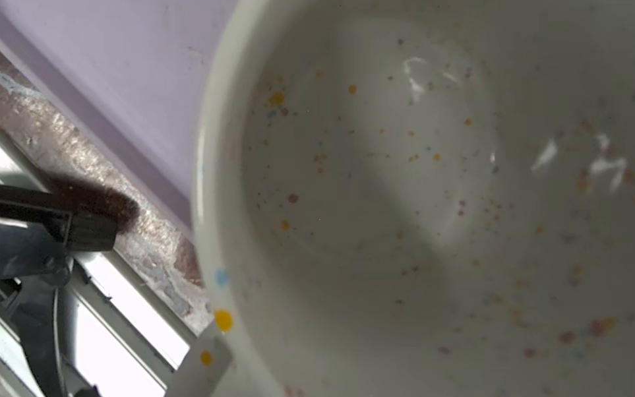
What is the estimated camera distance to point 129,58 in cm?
14.1

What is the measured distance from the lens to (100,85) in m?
0.140

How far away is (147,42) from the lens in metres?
0.141

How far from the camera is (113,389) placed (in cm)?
16.1

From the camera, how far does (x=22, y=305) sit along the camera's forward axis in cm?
13.2

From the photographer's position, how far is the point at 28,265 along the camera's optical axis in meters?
0.126

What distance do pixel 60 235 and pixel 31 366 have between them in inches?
1.85

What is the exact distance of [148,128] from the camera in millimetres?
145

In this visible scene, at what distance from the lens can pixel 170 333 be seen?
16.1 centimetres

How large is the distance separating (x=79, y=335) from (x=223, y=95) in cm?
13.9

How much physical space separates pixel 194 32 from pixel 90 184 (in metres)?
0.064

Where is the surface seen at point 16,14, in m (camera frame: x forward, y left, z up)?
(0.132, 0.104, 0.061)

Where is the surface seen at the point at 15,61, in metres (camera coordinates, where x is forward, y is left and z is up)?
(0.124, 0.098, 0.042)

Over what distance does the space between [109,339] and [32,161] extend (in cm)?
6.9

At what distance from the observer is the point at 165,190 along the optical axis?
14.5cm

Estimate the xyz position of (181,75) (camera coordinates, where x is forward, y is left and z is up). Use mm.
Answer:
(145, 47, 39)
